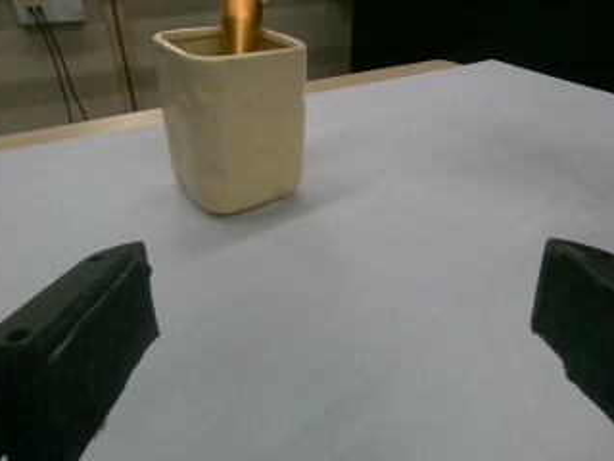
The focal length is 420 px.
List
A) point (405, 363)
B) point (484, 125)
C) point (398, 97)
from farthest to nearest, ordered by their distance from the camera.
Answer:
point (398, 97)
point (484, 125)
point (405, 363)

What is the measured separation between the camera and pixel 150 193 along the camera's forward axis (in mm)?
316

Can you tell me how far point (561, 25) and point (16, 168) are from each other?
122.3 centimetres

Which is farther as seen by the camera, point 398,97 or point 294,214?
point 398,97

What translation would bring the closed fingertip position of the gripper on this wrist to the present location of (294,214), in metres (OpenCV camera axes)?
(-0.017, -0.019, 0.188)

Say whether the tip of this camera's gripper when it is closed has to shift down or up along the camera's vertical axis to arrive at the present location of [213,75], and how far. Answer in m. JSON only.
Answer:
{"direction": "up", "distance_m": 0.093}

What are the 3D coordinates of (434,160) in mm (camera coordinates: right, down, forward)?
(117, -64, 382)

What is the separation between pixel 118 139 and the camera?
38.9cm

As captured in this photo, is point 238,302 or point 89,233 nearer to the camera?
point 238,302

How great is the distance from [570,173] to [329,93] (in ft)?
0.927

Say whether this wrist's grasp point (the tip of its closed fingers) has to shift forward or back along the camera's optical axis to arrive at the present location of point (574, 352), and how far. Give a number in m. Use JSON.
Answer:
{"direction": "back", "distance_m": 0.038}

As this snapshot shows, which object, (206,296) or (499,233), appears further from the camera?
(499,233)

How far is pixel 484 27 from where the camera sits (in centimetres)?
123.7

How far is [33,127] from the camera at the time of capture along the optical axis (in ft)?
4.197

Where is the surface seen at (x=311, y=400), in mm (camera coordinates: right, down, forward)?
(2, 75, 184)

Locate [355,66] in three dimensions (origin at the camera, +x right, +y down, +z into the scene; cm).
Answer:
(17.8, -59.7, 151.3)

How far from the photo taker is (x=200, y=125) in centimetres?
24.9

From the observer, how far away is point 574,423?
181mm

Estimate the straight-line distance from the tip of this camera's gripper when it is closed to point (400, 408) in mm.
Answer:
105

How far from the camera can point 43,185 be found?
1.047 feet

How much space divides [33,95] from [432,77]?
3.963 ft

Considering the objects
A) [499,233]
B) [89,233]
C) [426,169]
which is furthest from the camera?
[426,169]

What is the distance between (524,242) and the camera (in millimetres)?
285

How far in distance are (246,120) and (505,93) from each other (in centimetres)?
43.4

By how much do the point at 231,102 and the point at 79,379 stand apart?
205 millimetres

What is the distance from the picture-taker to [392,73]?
671 mm

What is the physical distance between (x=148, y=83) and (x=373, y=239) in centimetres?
142.0
